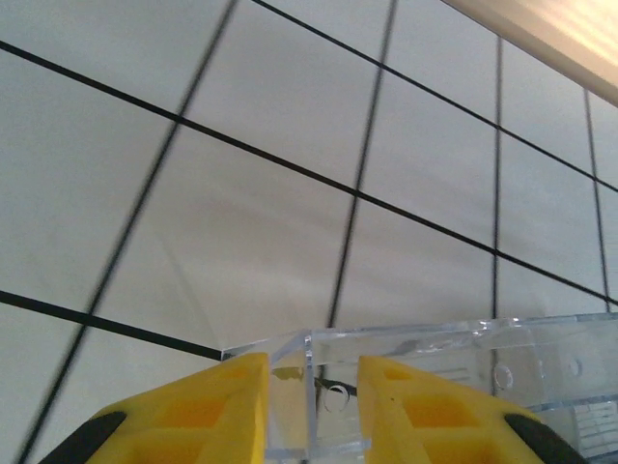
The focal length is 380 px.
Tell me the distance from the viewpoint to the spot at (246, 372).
0.080 metres
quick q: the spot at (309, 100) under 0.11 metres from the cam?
No
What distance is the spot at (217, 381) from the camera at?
0.076 metres
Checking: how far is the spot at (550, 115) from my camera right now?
0.306 metres
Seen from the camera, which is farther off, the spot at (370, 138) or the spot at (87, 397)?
The spot at (370, 138)
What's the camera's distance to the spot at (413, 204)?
0.224 metres
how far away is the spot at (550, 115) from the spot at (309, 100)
0.215 metres
